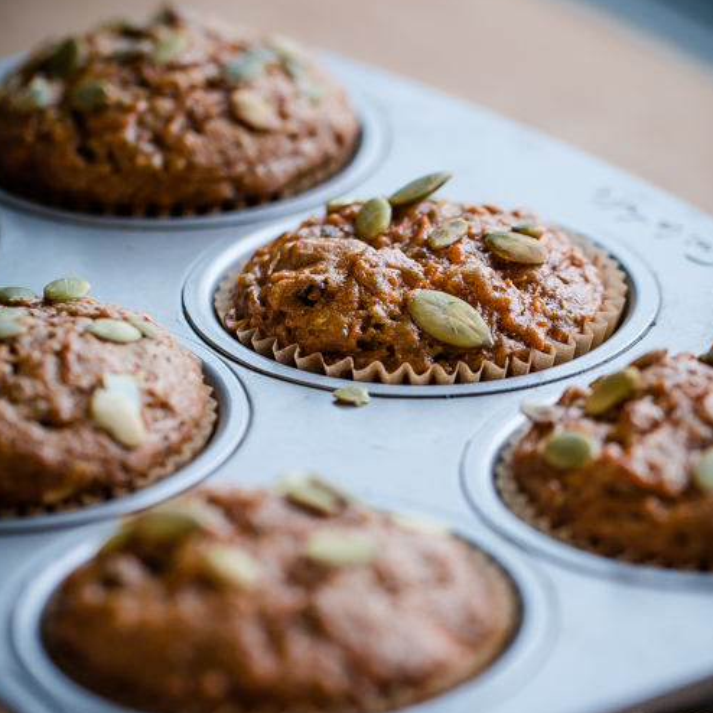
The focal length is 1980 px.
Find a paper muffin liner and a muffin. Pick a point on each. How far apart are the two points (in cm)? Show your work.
Paper muffin liner: pixel (439, 371), depth: about 33.5 cm
Muffin: pixel (277, 609), depth: about 27.4 cm
Gap in the image plane: about 4.2 cm
Depth gap = 33.5 - 27.4 = 6.1 cm
Distance = sqrt(gap in the image plane^2 + depth gap^2) = sqrt(4.2^2 + 6.1^2) = 7.4 cm
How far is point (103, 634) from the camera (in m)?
0.275
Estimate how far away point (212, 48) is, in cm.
40.6
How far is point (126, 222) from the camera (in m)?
0.382
